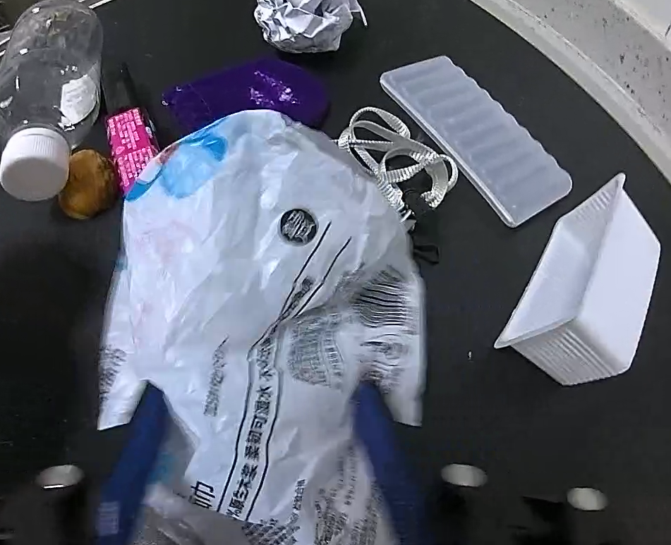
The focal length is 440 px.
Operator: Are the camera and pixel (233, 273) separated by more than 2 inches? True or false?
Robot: true
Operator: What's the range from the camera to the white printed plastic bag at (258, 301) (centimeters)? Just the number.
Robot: 9.8
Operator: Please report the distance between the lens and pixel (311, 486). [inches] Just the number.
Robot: 3.8
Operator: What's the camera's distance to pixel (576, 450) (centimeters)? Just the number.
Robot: 15.1
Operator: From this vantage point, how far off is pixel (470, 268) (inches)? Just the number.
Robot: 7.2
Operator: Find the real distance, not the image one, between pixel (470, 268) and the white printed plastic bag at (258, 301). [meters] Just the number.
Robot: 0.114
